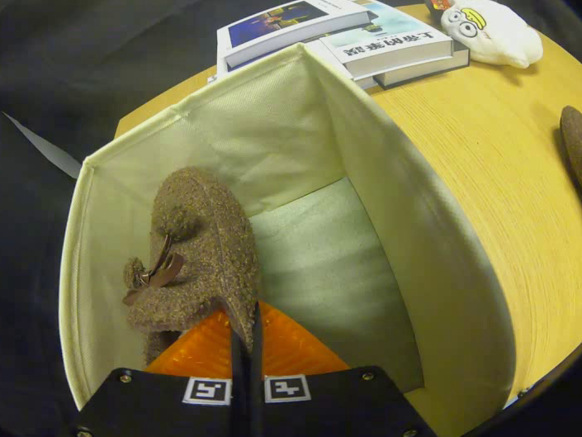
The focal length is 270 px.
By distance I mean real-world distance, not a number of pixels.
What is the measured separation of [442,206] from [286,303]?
0.650ft

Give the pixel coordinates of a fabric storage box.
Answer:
(414, 239)

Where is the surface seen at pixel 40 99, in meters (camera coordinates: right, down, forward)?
(-0.651, -0.358, 0.412)

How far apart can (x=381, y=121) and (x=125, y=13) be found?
2.122 feet

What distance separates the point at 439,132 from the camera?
0.267 meters

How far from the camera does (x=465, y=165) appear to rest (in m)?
0.245

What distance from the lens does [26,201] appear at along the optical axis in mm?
419

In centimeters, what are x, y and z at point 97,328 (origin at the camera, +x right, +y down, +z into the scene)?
(-11.4, 8.2, 12.3)

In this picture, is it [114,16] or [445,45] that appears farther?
[114,16]

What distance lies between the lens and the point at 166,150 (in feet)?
0.607

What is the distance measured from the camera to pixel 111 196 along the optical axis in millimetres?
183

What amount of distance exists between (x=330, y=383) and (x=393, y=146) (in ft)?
0.351

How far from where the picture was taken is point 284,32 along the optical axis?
11.04 inches

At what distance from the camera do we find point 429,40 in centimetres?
23.4

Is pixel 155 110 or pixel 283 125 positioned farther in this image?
pixel 155 110

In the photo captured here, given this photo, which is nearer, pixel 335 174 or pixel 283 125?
pixel 283 125

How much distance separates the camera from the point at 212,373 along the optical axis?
77mm

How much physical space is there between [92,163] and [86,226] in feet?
0.204
